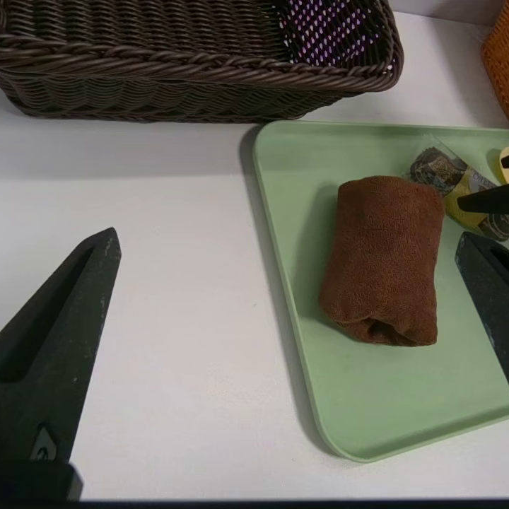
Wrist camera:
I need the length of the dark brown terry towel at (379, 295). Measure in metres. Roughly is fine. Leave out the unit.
0.12
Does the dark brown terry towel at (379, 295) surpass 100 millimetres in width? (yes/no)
no
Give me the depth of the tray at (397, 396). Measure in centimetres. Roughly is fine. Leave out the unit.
33
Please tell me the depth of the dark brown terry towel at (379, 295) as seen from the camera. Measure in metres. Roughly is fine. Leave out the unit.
0.30
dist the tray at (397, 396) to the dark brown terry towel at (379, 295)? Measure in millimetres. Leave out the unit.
90
